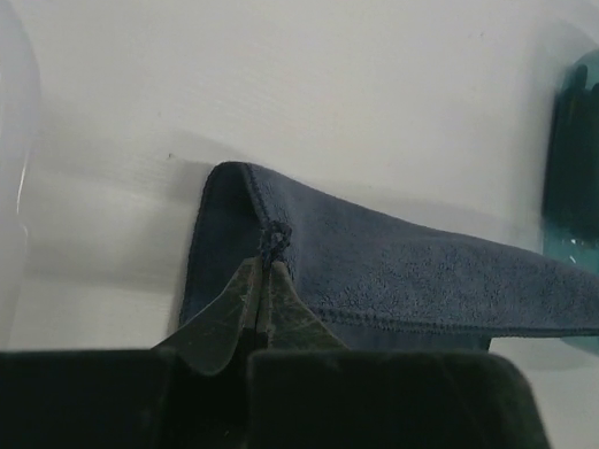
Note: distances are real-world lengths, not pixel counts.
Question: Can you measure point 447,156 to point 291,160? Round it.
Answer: 16 centimeters

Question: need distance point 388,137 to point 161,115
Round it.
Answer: 17 centimeters

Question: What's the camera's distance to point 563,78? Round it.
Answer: 48 centimeters

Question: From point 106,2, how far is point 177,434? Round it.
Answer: 23 centimeters

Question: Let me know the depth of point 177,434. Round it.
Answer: 4 centimeters

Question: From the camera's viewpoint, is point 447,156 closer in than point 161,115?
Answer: No

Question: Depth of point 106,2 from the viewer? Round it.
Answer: 21 centimeters

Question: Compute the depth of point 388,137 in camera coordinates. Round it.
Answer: 33 centimeters

